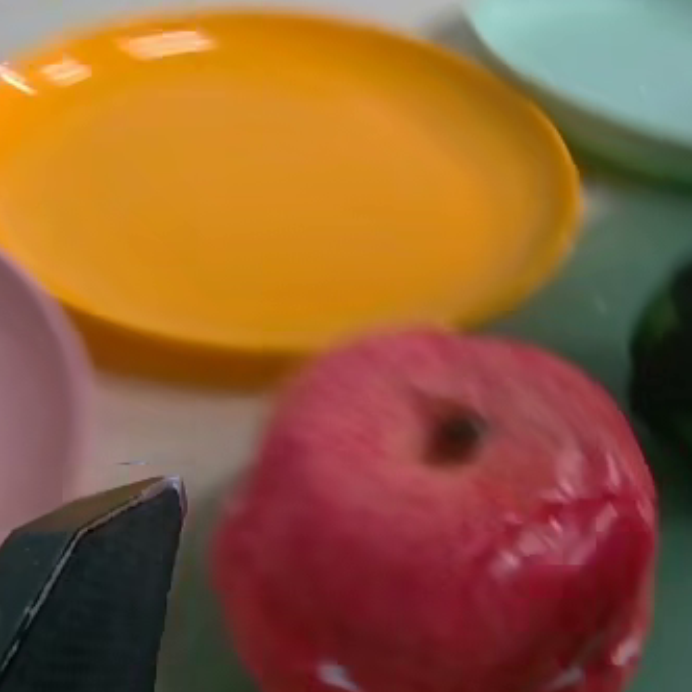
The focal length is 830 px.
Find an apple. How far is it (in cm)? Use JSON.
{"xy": [436, 545], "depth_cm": 11.1}
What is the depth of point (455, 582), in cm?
11.0
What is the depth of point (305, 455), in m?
0.12
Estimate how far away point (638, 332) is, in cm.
19.9
